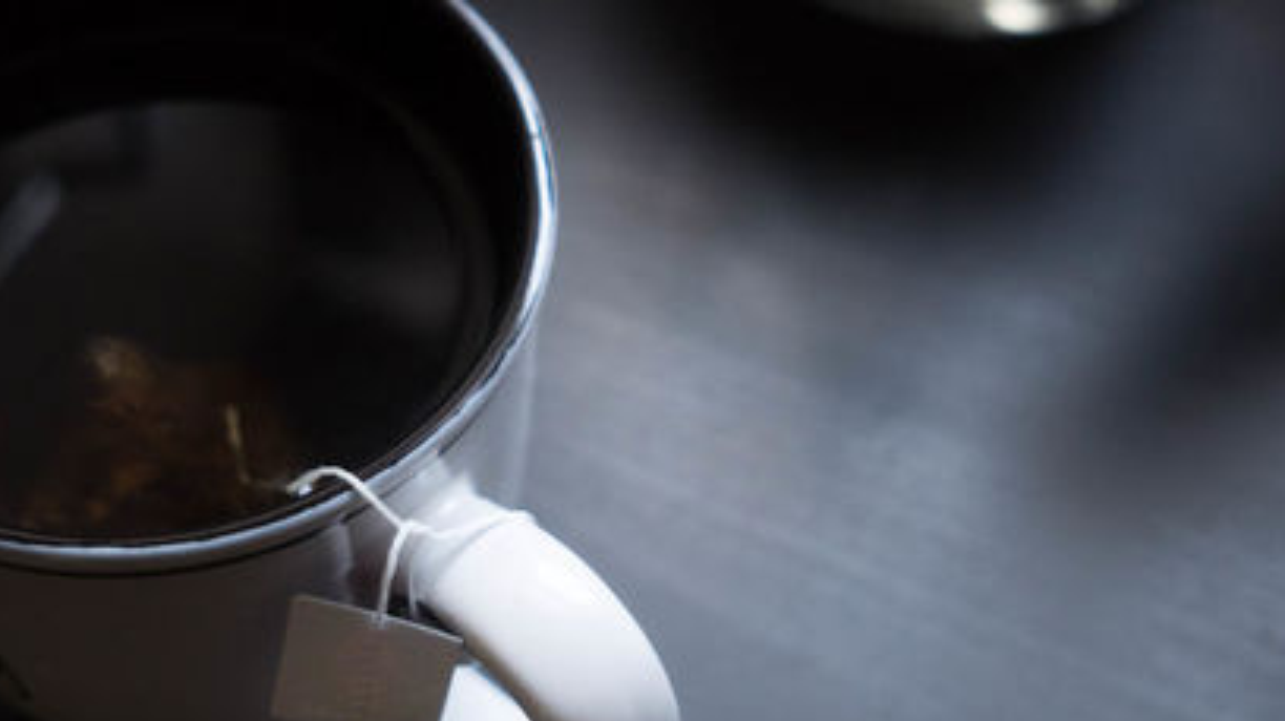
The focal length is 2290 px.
Looking at the tea bag string and the dark tea in cup, what sits nearer the lens is the tea bag string.
The mug handle has a depth from the camera of 26cm.
